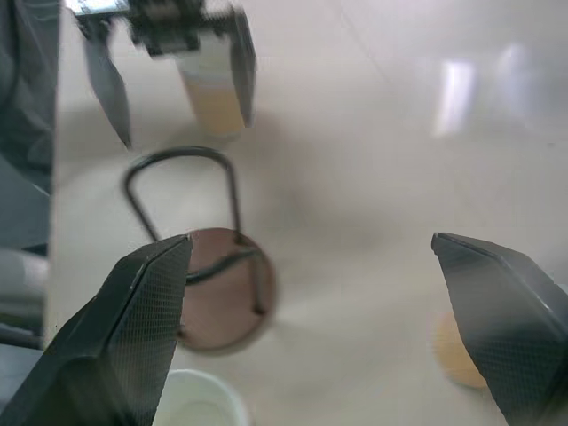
farther from viewpoint the spot at (15,269) vs the spot at (535,344): The spot at (15,269)
estimated depth of the spot at (203,222): 0.319 m
distance from camera to the spot at (452,248): 0.092 m
depth at the spot at (65,134): 0.377 m
the spot at (196,31) depth from viewpoint: 0.221 m
Distance (the spot at (15,269), the spot at (203,222)): 0.276 m
camera depth of the spot at (209,335): 0.270 m
distance from the spot at (209,335) to the spot at (65,134): 0.276 m
